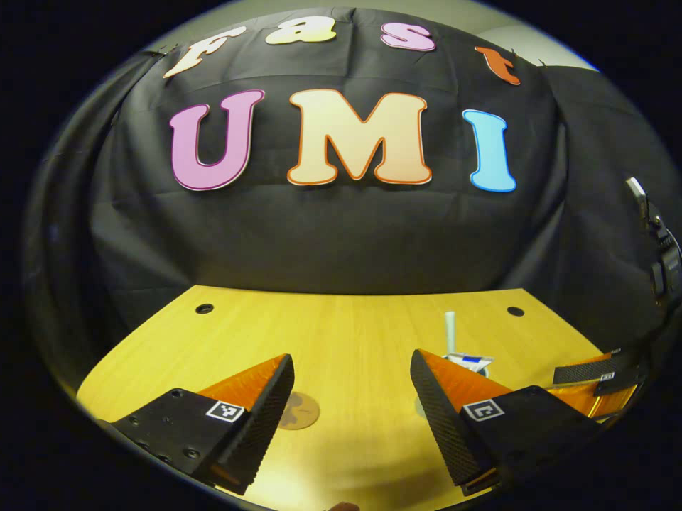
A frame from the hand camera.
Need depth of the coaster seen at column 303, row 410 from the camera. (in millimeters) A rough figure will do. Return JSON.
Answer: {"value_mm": 243}
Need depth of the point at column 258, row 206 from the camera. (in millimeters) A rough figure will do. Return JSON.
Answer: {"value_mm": 533}
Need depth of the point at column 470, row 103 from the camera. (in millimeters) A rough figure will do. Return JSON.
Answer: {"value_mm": 439}
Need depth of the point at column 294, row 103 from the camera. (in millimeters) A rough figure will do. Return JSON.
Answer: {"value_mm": 441}
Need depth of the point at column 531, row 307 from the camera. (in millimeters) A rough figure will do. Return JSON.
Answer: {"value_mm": 472}
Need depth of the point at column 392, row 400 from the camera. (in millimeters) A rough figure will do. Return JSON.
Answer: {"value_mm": 258}
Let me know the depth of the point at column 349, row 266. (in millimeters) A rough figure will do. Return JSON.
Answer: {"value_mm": 603}
